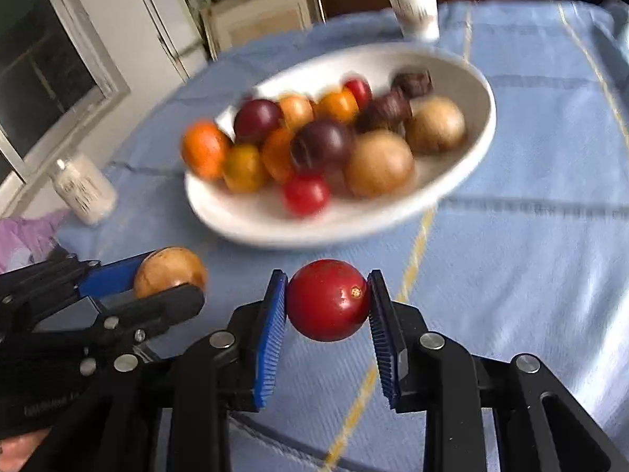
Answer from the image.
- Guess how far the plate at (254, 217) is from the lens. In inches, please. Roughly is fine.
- About 9 inches.
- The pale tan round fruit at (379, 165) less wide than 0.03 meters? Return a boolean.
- False
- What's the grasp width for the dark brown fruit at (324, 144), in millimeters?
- About 37 millimeters.
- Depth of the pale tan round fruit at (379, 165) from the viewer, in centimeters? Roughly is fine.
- About 19 centimeters.
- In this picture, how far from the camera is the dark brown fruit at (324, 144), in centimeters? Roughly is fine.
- About 18 centimeters.
